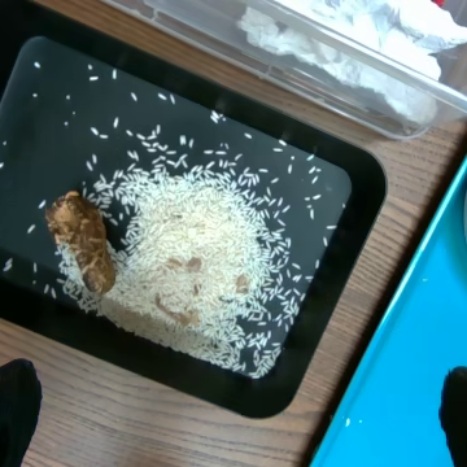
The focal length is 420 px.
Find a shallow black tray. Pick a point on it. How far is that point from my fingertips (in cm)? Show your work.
Where the fingertips would meet: at (238, 383), depth ≈ 9.5 cm
Shallow black tray: at (9, 21), depth ≈ 26.0 cm
Ahead = object depth − fingertip depth = 26.0 − 9.5 = 16.5 cm
Right of the fingertips ≈ -14.4 cm
Down from the fingertips ≈ -16.6 cm
Distance = √(ahead² + right² + down²) = √(16.5² + (-14.4)² + (-16.6)²) = 27.5 cm
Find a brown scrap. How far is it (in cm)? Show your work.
Pixel: (73, 215)
Edge pixels: (58, 198), (115, 282)
Span in the image = √((115 − 58)² + (282 − 198)²) = 102 px
True span ≈ 6.6 cm
Distance = focal length × true span / span in the image = 420 × 6.6 / 102 = 27.2 cm
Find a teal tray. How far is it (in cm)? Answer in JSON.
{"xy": [446, 330], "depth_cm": 30.9}
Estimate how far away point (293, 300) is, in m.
0.303
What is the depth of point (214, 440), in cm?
31.5
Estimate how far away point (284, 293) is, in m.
0.302
